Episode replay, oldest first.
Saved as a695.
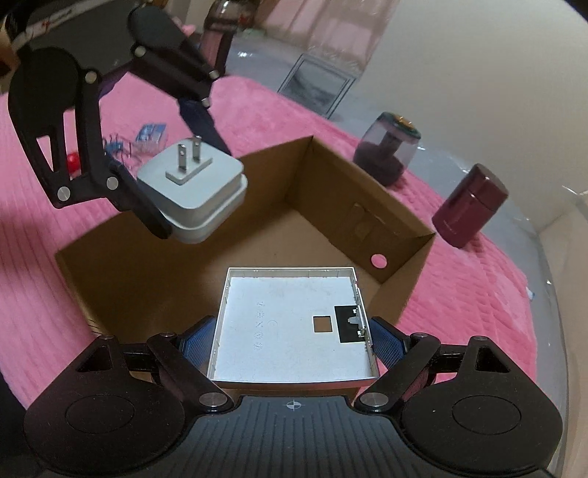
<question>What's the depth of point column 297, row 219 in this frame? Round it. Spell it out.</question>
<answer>forty-three centimetres</answer>
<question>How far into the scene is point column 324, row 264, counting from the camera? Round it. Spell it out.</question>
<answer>thirty-nine centimetres</answer>
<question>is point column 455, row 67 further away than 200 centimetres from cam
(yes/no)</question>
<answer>no</answer>
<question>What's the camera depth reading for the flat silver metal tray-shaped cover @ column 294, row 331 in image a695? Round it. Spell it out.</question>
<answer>fourteen centimetres</answer>
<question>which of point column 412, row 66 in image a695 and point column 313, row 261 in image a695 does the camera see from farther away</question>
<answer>point column 412, row 66 in image a695</answer>
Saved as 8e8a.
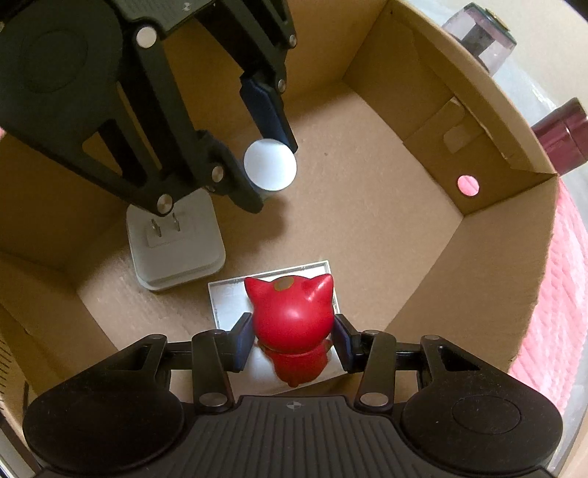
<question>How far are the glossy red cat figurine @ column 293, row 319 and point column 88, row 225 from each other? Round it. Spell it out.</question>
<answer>sixteen centimetres</answer>
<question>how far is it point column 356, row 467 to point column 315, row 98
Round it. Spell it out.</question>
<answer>twenty-nine centimetres</answer>
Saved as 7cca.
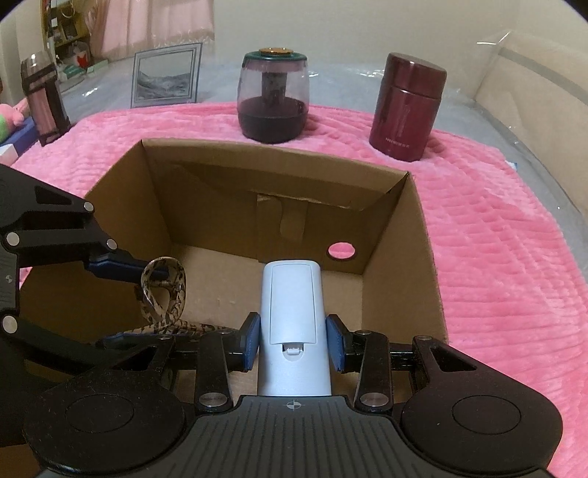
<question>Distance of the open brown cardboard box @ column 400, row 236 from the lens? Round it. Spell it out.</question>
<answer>eighteen centimetres</answer>
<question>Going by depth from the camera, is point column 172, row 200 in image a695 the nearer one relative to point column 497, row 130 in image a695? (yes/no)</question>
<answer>yes</answer>
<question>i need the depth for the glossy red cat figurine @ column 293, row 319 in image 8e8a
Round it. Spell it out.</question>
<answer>thirteen centimetres</answer>
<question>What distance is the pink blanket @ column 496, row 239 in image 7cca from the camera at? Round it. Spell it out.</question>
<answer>thirty-three centimetres</answer>
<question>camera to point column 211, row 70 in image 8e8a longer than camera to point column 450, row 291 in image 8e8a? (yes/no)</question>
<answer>no</answer>
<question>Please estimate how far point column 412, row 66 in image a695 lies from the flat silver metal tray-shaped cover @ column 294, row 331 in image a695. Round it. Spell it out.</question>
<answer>one hundred thirty-seven centimetres</answer>
